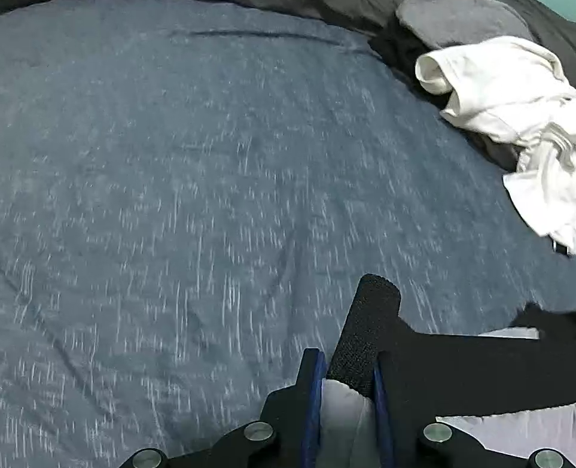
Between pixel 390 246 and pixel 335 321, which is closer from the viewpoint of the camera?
pixel 335 321

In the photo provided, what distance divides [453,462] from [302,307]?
16.4 cm

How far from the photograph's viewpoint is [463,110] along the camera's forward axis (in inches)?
16.25

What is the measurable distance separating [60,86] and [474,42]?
548mm

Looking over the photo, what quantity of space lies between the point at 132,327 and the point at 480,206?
341mm

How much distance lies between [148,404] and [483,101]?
479 millimetres

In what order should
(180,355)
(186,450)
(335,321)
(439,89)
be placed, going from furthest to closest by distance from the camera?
(439,89)
(335,321)
(180,355)
(186,450)

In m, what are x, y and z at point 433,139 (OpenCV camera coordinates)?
(0.176, -0.119, 0.415)

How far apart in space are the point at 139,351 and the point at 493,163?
453 mm

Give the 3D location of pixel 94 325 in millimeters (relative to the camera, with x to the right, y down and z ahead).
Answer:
(-111, 49, 181)

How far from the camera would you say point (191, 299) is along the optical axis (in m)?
0.208

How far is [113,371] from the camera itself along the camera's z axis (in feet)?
0.551

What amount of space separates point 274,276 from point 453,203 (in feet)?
0.695

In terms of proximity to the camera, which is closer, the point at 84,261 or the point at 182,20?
the point at 84,261

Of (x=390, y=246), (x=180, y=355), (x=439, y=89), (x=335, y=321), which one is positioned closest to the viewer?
(x=180, y=355)

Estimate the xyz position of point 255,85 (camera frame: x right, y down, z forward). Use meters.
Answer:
(-0.040, -0.165, 0.383)

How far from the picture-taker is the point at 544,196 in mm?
367

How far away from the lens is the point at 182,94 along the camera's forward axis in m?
0.343

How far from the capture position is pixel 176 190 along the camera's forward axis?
0.853ft

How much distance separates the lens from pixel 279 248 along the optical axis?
0.812 feet

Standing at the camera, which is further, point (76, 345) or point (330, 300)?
point (330, 300)

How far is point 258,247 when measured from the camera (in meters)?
0.243

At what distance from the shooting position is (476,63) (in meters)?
0.420
